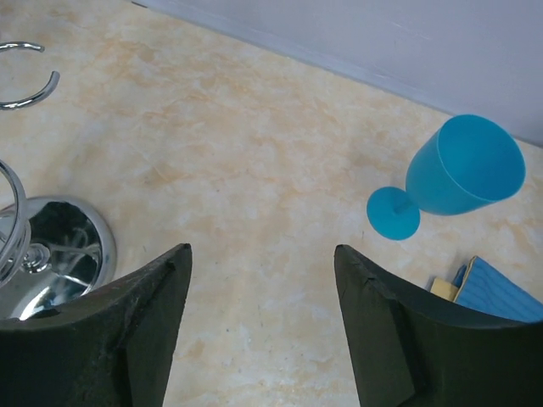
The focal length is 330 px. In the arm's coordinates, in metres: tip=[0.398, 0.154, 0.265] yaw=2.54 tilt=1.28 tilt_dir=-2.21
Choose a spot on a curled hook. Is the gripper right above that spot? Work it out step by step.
Curled hook: at (47, 89)
Going straight down, the gripper lands at: (237, 309)
Offset right in the image ~ -0.254 m
Offset up in the image ~ 0.261 m
Image right, in the arm's axes = (cos(yaw), sin(yaw)) = (cos(2.54), sin(2.54)) = (-0.824, 0.566)
Image up, in the arm's axes = (-sin(yaw), cos(yaw)) = (-0.566, -0.824)
Move = offset right * image right + offset up * image up = -0.254 * (-0.824, 0.566) + 0.261 * (-0.566, -0.824) = (0.062, -0.359) m
New position = tip + move = (0.398, 0.154) + (0.062, -0.359) = (0.460, -0.205) m
Distance to move = sqrt(0.062**2 + (-0.359)**2) = 0.364 m
Lined up (within 0.02 m)? 0.364 >= 0.02, so no
